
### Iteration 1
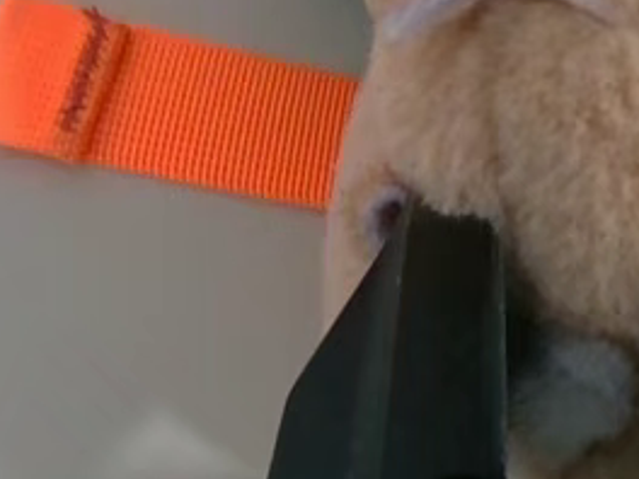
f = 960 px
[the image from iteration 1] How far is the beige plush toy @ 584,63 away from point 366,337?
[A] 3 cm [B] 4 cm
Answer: [A]
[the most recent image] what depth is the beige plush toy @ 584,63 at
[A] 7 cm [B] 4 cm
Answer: [A]

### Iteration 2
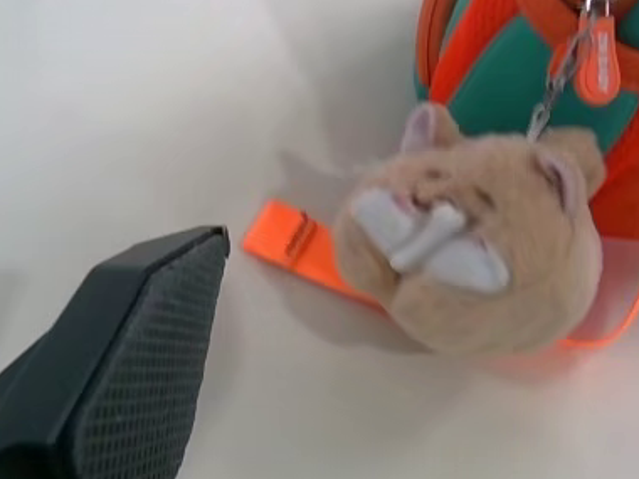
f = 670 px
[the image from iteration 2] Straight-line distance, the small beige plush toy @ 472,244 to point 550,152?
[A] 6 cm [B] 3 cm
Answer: [B]
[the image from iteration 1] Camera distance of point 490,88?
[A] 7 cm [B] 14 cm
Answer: [A]
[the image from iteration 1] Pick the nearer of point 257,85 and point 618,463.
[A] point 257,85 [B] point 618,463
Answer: [B]
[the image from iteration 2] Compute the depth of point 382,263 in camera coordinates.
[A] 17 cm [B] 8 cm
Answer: [A]
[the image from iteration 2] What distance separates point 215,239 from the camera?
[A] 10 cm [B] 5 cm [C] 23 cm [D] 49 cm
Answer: [A]
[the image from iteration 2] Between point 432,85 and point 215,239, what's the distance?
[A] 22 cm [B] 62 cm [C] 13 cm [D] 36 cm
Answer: [C]
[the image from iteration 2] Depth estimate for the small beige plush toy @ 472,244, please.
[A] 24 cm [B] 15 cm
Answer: [B]
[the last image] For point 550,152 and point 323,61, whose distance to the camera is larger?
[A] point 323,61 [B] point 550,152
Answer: [A]
